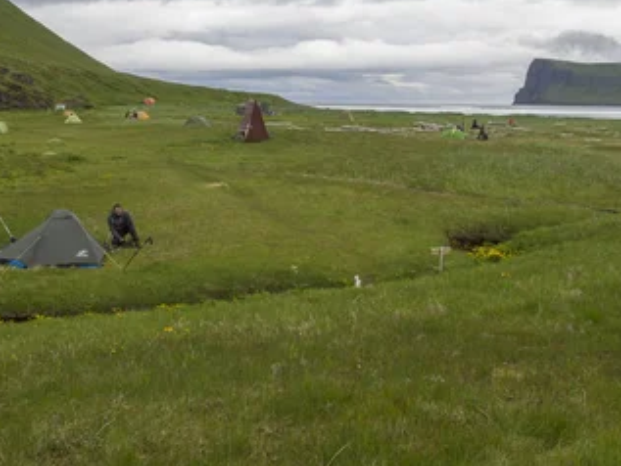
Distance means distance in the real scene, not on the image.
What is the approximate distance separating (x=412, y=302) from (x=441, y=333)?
11.9 feet

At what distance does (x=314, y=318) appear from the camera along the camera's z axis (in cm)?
1582

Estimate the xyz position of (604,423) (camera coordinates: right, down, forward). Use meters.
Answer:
(3.95, 2.56, 8.73)

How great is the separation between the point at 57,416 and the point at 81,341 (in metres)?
5.32

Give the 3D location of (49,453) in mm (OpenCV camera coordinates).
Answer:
(-3290, 2765, 7965)

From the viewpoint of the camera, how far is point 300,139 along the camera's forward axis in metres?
74.0

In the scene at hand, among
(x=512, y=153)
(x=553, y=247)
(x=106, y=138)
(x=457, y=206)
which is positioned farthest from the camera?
(x=106, y=138)

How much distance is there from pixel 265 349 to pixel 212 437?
4730 mm

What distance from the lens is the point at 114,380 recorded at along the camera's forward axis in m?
10.8

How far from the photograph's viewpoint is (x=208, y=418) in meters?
8.72

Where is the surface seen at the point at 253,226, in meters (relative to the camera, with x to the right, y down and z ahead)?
(-3.11, -0.41, 33.93)

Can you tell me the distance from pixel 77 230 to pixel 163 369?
1790 centimetres

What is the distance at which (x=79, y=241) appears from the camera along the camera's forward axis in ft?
89.6

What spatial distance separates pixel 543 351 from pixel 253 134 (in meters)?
60.3

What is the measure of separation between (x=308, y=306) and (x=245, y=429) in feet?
34.9

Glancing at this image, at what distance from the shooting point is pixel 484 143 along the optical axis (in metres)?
70.5

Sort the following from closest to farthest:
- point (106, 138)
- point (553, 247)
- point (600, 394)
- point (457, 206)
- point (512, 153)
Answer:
point (600, 394) → point (553, 247) → point (457, 206) → point (512, 153) → point (106, 138)

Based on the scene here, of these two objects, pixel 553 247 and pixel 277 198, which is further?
pixel 277 198

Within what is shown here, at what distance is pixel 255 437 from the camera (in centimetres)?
800

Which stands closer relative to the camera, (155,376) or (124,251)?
(155,376)

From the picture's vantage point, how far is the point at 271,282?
26495 mm

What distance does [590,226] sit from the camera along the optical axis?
3149 cm

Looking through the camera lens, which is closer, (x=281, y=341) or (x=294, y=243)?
(x=281, y=341)
